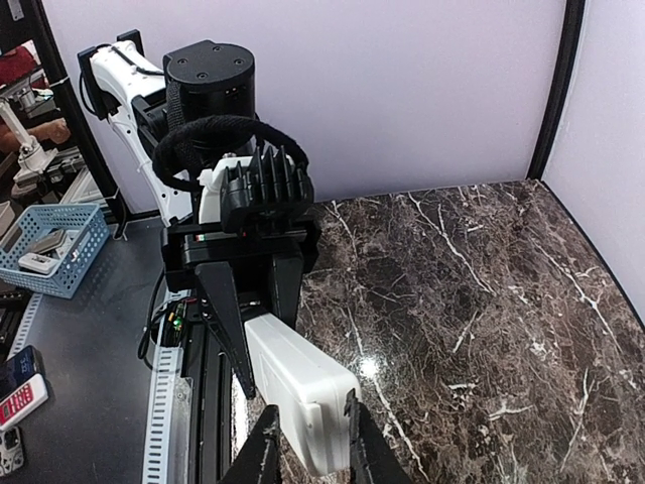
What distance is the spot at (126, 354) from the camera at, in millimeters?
487 mm.

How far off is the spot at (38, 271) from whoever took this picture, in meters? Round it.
0.58 m.

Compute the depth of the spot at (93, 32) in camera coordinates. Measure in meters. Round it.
0.44 m.

